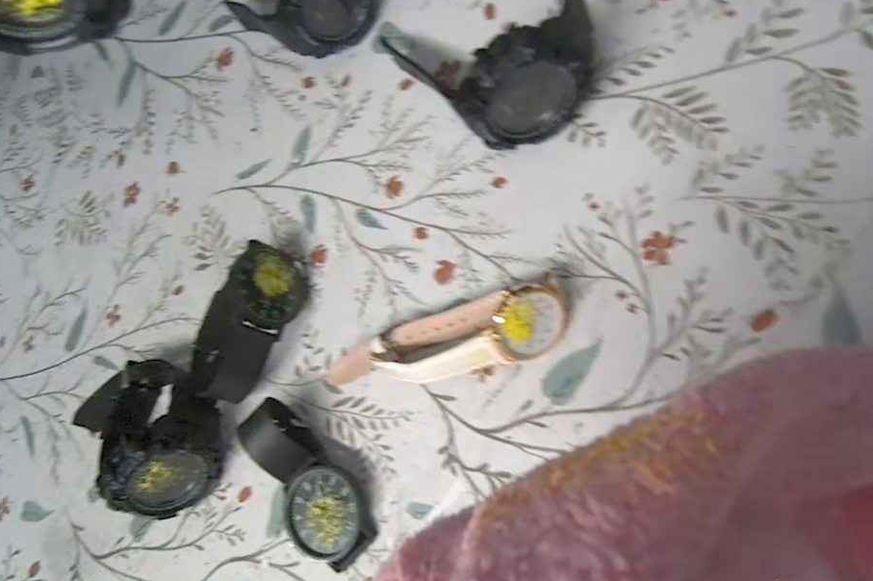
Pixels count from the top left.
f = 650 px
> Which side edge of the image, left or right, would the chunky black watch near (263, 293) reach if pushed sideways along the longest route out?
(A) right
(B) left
A
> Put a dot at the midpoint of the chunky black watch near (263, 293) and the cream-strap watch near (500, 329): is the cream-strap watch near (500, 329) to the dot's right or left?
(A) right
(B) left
A
